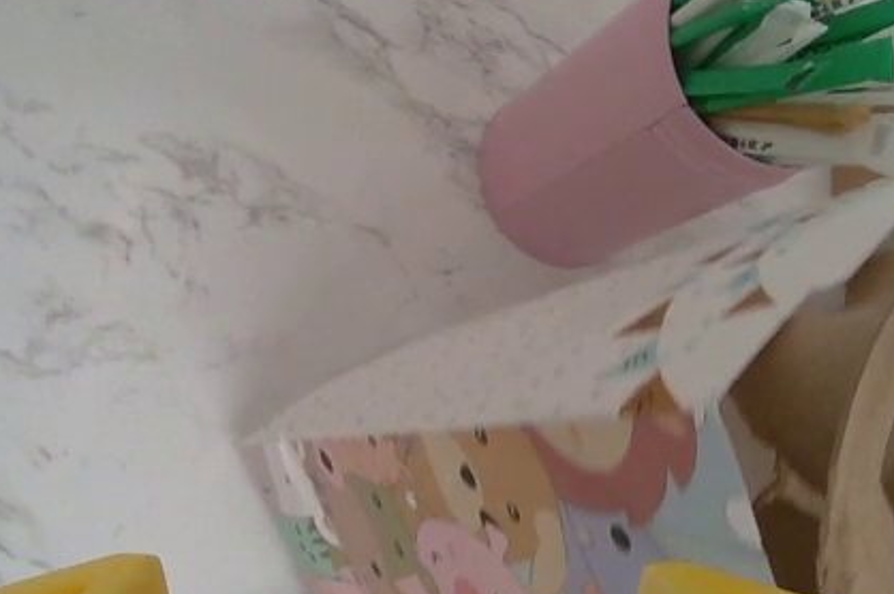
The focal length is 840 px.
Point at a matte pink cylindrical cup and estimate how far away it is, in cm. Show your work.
Location: (602, 159)
Edges: (564, 60), (663, 230)
Apparent size = sqrt((663 - 564)^2 + (230 - 60)^2) = 197 px
Actual size: about 9.5 cm
Distance from the camera = focal length * actual size / apparent size = 840 * 9.5 / 197 = 40.5 cm
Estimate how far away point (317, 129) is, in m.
0.433
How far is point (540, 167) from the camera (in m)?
0.417
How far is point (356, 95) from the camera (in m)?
0.445
